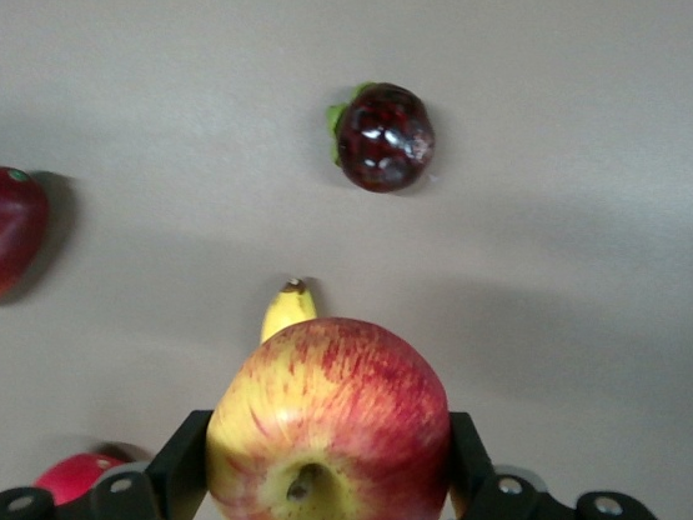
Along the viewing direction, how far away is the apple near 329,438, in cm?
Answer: I'd estimate 12 cm.
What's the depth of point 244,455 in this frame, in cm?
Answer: Point 244,455 sits about 12 cm away.
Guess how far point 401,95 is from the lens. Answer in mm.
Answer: 265 mm or so.
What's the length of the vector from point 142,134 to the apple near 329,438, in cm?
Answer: Roughly 28 cm.
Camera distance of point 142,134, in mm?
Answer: Somewhere near 333 mm.
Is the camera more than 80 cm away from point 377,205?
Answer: nope
